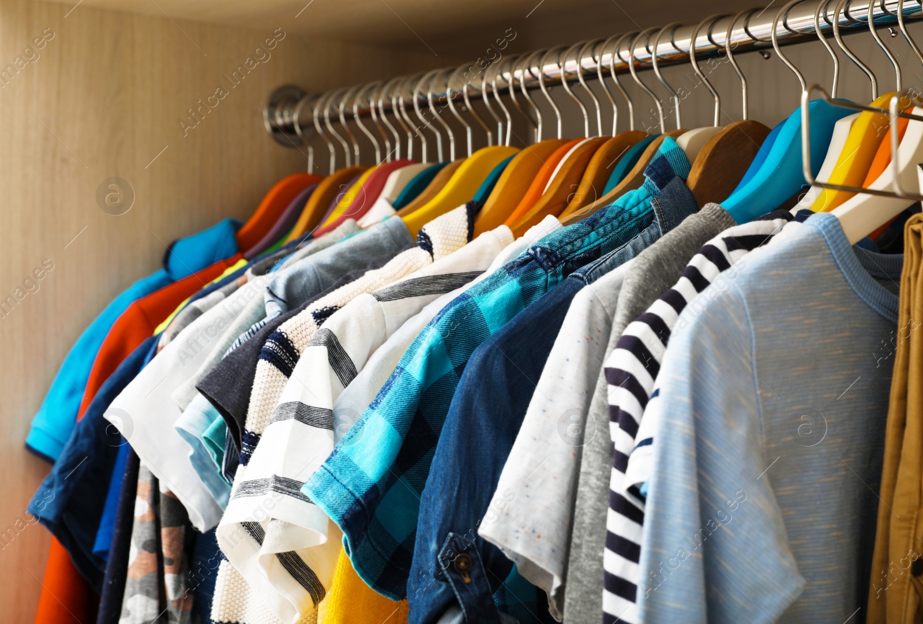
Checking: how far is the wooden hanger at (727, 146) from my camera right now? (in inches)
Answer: 34.8 in
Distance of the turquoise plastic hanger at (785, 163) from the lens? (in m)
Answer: 0.851 m
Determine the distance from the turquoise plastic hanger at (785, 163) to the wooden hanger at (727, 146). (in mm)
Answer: 51 mm
